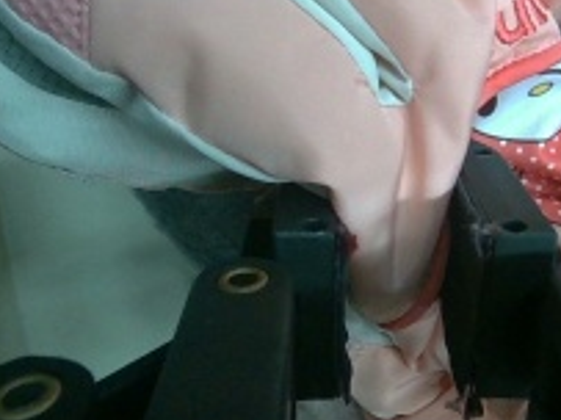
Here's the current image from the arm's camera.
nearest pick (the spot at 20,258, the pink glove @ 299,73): pink glove @ 299,73
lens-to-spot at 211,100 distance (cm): 7
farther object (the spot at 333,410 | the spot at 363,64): spot at 333,410
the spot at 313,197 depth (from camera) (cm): 8
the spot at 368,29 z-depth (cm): 7
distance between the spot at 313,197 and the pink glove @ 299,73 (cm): 2
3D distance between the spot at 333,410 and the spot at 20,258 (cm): 10
